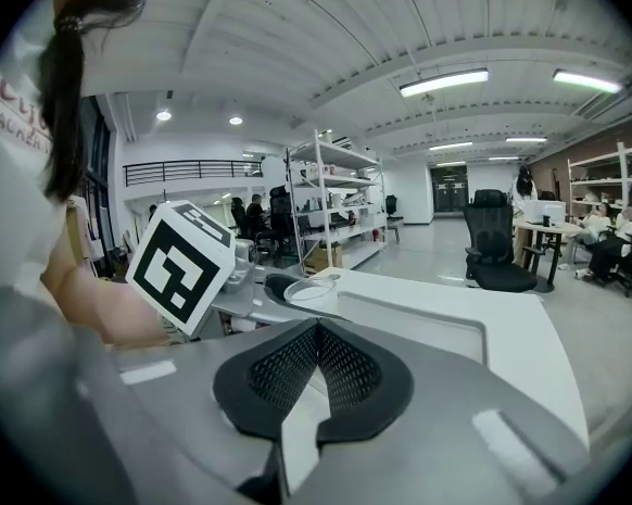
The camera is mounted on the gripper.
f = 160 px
> Next: the surface at (312, 155) or the surface at (379, 279), which is closer to the camera?
The surface at (379, 279).
> Figure out whether the surface at (236, 167) or the surface at (174, 190) is nearer the camera.
The surface at (174, 190).
> dist the surface at (242, 163) to the surface at (379, 279)?
6.58 m.
> Tell me which of the surface at (332, 255) and the surface at (294, 139) is more distant from the lens.
The surface at (294, 139).
> Tell me how far into the scene the surface at (242, 163) sits, measured from the camera.
5.30 m.
> How far is the surface at (312, 155) away from the surface at (294, 139)?
4.68 m.
> Distance from the surface at (332, 255) to the surface at (236, 167)?
5.68 m.
